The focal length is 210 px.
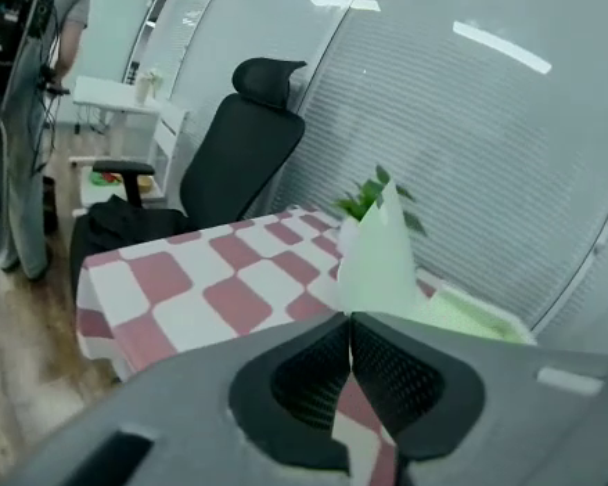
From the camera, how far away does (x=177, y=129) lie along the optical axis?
82.5 cm

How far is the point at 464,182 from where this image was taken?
1.507 feet

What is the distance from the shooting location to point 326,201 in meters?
0.714

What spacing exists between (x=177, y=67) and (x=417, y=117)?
4.797ft

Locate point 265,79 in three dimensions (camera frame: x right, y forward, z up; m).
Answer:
(-0.147, 0.556, 0.510)

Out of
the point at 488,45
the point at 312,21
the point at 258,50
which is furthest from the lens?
the point at 258,50

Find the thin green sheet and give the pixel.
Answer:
[382, 248]

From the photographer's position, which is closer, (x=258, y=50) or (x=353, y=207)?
(x=353, y=207)

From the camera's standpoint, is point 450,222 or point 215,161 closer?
point 450,222

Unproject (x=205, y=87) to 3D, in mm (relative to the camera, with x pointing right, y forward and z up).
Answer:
(-545, 887, 763)

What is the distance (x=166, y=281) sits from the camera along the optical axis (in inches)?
10.42

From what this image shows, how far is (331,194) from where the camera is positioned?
27.39 inches

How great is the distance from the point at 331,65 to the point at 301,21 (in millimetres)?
265

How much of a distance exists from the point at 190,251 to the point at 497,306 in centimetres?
82.8

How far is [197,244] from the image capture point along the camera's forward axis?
0.347 m

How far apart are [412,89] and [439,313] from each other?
2.012 ft

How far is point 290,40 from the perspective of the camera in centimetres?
59.1

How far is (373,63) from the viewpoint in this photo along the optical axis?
0.484 metres
